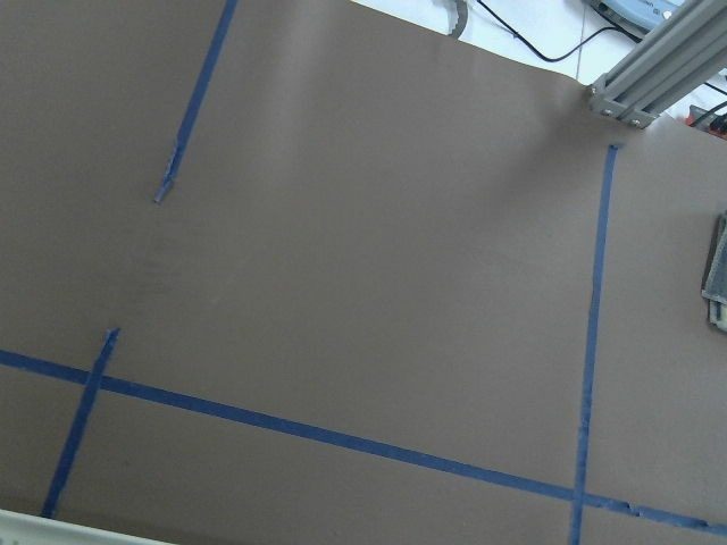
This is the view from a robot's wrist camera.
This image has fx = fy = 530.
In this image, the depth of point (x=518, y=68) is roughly 54.3 cm.
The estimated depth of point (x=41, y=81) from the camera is 43.5 cm.
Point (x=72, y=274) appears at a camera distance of 40.6 cm.
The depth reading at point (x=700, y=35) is 44.9 cm.
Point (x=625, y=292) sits 50.8 cm from the camera.
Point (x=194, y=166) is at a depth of 44.6 cm.
